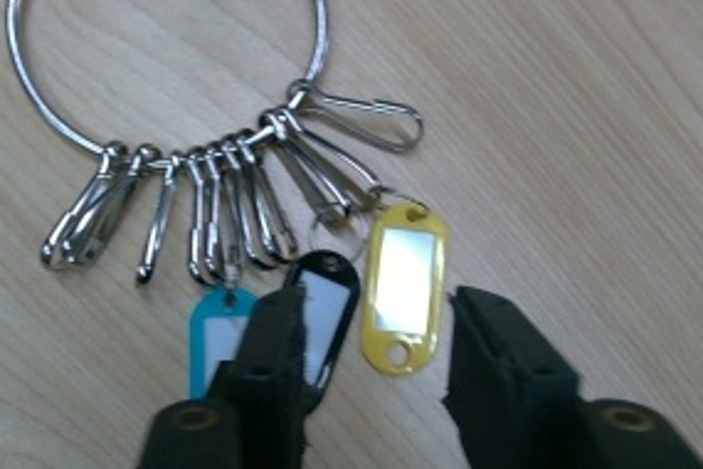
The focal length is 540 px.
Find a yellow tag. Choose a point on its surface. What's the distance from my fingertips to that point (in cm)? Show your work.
Where the fingertips would meet: at (376, 337), depth ≈ 11.2 cm
Yellow tag: at (410, 233), depth ≈ 15.0 cm
Ahead = object depth − fingertip depth = 15.0 − 11.2 = 3.8 cm
Right of the fingertips ≈ 1.3 cm
Down from the fingertips ≈ -2.6 cm
Straight-line distance = √(ahead² + right² + down²) = √(3.8² + 1.3² + (-2.6)²) = 4.8 cm
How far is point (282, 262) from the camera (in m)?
0.15
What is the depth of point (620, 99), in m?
0.16
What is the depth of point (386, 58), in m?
0.16
